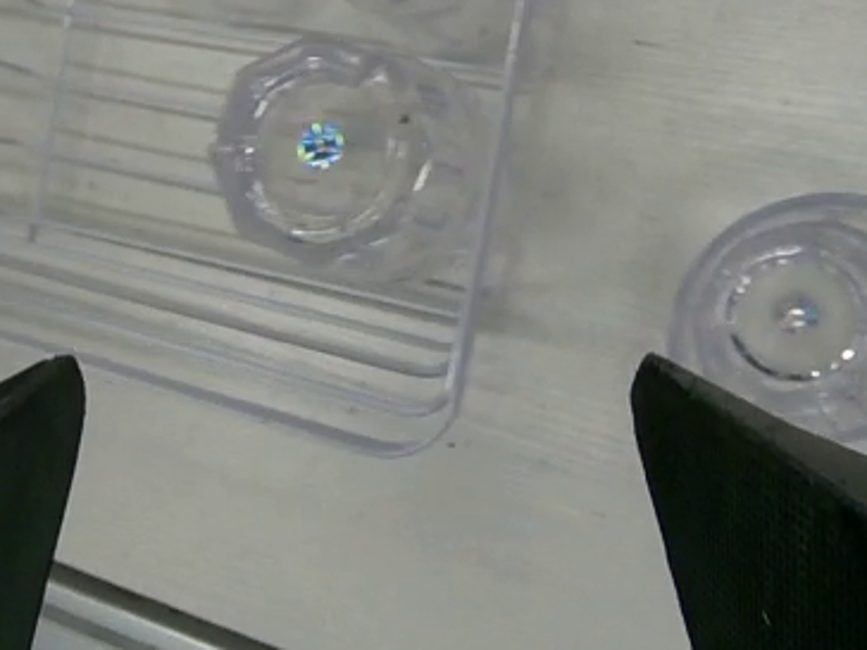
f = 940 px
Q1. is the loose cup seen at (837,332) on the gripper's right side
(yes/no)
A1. yes

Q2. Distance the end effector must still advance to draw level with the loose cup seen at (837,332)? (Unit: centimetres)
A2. 10.2 cm

